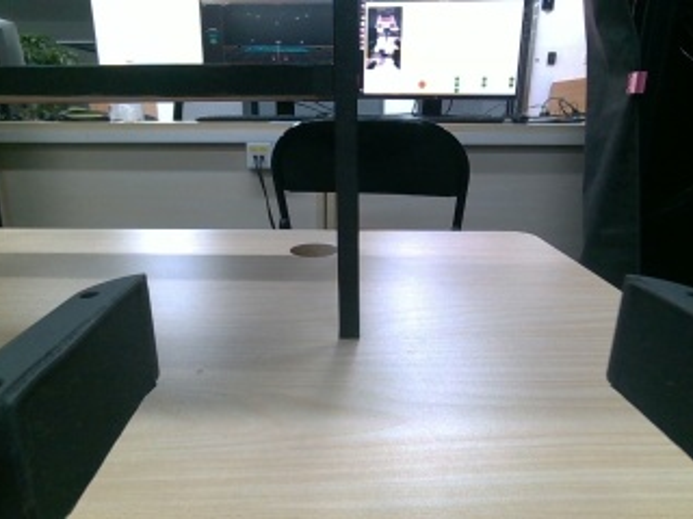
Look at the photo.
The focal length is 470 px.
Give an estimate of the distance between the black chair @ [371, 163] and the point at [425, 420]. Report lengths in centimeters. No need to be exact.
Roughly 84 cm.
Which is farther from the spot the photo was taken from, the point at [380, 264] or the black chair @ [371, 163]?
The black chair @ [371, 163].
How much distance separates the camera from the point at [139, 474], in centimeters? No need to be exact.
Roughly 17 cm.
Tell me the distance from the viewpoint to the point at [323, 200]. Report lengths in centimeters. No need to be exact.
Roughly 157 cm.
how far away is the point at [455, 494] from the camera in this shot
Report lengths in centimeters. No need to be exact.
Roughly 17 cm.
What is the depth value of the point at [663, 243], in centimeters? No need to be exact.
Roughly 121 cm.
